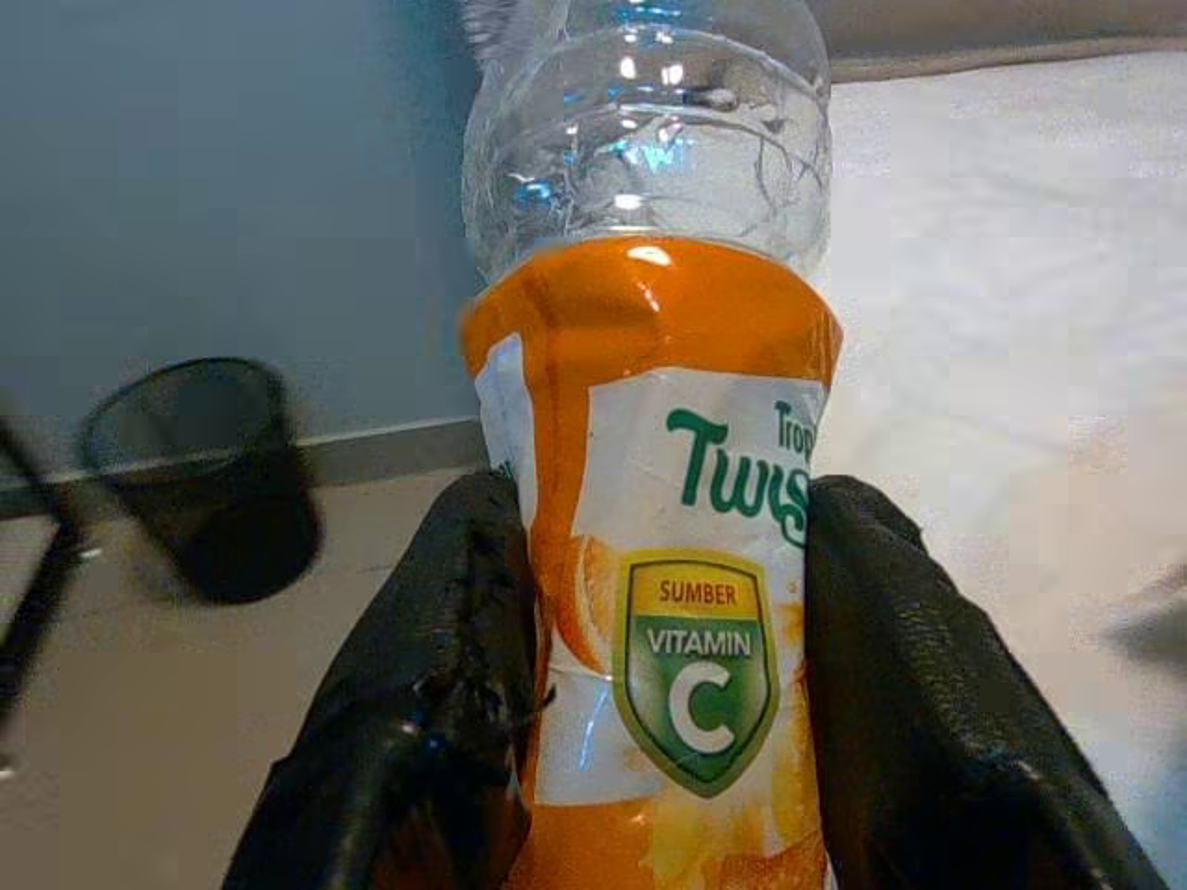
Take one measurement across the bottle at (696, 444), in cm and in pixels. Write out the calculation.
Actual size ≈ 3.6 cm
Edges: (488, 444), (813, 444)
Size in pixels = 813 - 488 = 325 px
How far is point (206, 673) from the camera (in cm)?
91.0
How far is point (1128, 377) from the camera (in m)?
0.39
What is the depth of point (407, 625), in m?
0.07
